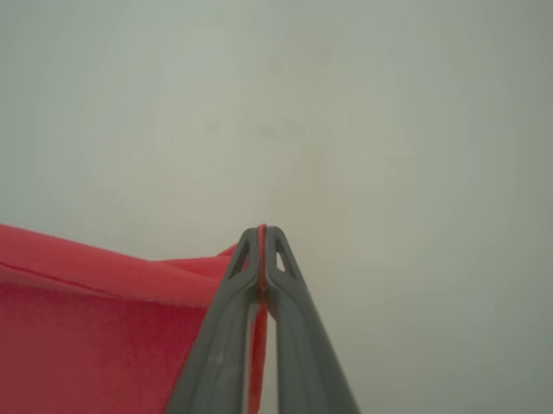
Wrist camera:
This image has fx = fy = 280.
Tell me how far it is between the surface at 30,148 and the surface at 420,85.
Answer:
approximately 655 mm
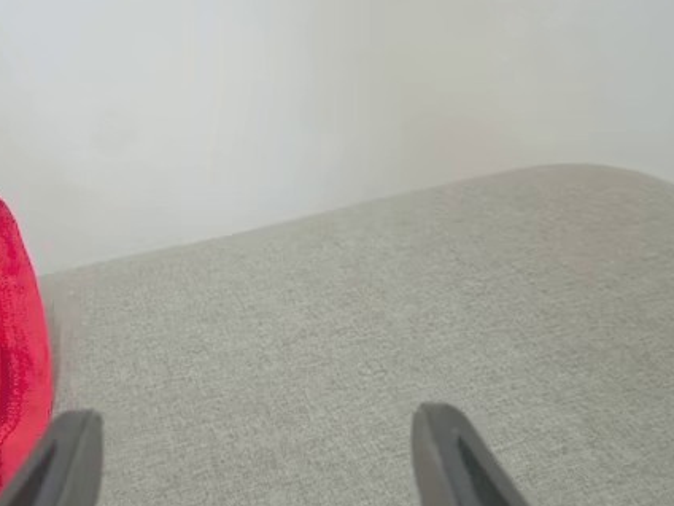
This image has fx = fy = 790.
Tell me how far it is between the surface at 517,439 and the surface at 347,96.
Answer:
approximately 399 mm
